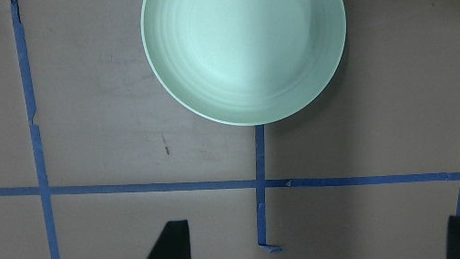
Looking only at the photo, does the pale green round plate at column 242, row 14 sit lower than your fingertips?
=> no
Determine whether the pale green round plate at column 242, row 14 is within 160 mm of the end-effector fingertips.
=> no
